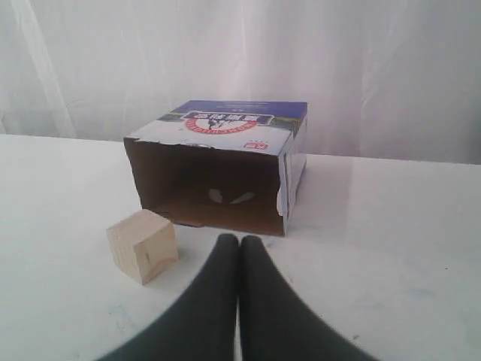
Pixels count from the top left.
Current distance from fingertips to the pale wooden cube? A rough figure will do. Say it as you would aloud.
thirty-six centimetres
